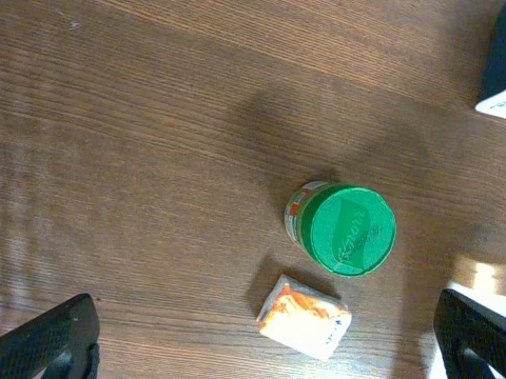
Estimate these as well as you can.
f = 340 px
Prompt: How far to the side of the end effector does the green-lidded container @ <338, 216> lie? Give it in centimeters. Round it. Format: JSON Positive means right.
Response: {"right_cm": 5}

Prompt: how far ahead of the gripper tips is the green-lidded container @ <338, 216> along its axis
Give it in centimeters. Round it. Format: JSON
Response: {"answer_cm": 14}

